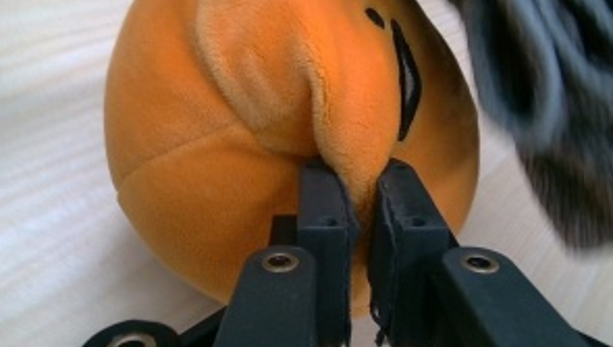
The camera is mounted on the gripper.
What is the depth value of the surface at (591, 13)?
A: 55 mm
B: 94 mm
B
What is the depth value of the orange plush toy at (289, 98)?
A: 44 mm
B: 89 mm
B
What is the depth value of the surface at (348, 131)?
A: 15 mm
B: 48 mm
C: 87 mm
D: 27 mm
C
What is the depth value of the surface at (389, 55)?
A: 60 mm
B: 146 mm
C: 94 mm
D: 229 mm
C
